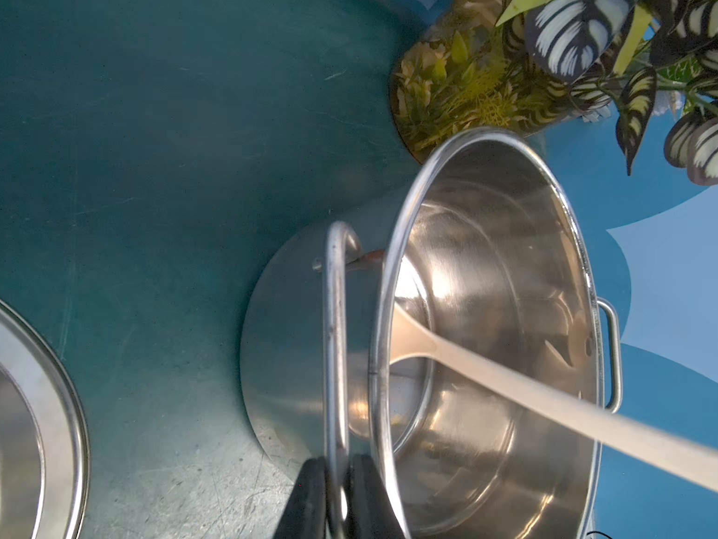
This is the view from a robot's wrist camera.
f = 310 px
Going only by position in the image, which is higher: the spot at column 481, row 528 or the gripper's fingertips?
The gripper's fingertips
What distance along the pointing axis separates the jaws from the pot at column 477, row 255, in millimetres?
211 millimetres
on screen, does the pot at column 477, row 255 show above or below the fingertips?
Above
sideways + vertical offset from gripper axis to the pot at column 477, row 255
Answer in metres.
Right 0.130 metres, down 0.032 metres
